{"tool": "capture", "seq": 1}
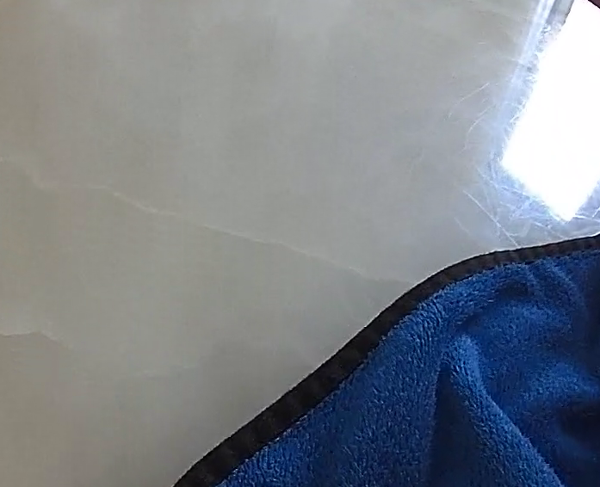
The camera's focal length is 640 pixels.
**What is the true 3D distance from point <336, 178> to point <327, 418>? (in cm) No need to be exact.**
~11 cm

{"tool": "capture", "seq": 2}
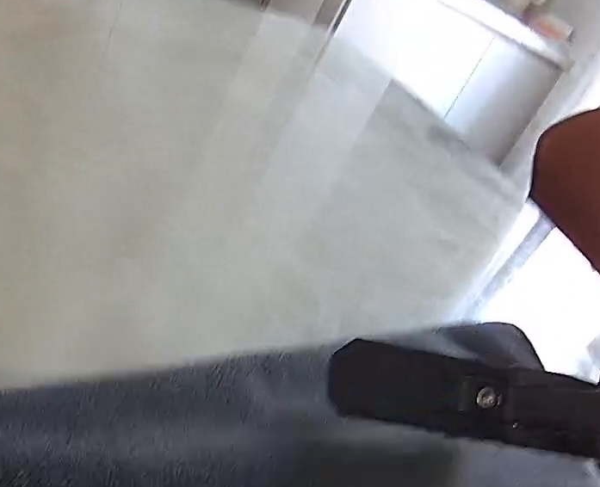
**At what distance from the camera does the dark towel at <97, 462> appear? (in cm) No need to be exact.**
~17 cm

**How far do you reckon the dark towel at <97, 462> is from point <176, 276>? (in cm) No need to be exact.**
~11 cm

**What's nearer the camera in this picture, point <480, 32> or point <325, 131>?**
Point <325, 131>

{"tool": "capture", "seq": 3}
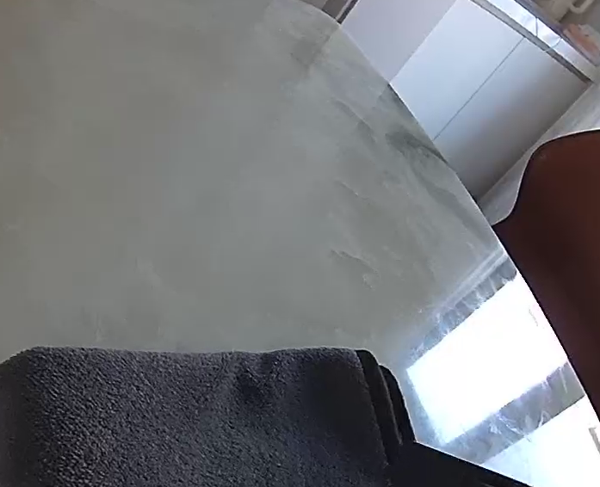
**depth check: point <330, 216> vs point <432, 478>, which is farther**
Point <330, 216>

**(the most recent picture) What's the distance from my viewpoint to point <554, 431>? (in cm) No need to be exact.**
~44 cm

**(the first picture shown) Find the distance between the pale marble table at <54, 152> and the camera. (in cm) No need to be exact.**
~23 cm

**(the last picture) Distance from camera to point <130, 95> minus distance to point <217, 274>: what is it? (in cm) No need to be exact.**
~7 cm

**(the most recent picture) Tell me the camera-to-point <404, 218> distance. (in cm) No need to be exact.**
~51 cm

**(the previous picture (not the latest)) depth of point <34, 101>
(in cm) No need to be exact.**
~34 cm

